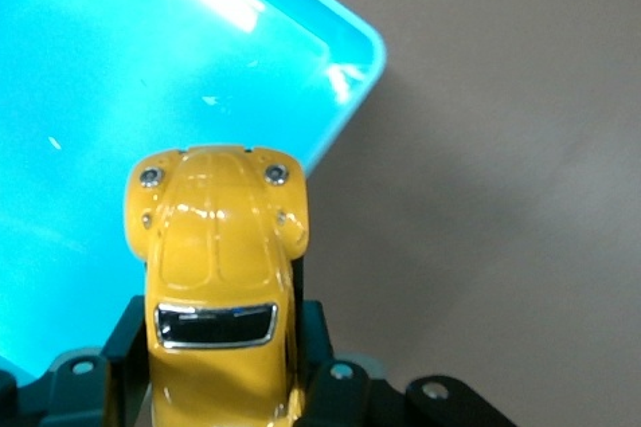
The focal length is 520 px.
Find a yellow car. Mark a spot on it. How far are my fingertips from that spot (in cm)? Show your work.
Where the fingertips would meet: pixel (225, 346), depth ≈ 16.4 cm
Yellow car: pixel (217, 214), depth ≈ 12.9 cm
Ahead = object depth − fingertip depth = 12.9 − 16.4 = -3.5 cm
Right of the fingertips ≈ 0.0 cm
Down from the fingertips ≈ -4.6 cm
Straight-line distance = √(ahead² + right² + down²) = √((-3.5)² + 0.0² + (-4.6)²) = 5.8 cm
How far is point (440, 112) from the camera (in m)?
0.317
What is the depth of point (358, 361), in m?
0.131
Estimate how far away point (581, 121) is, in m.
0.316
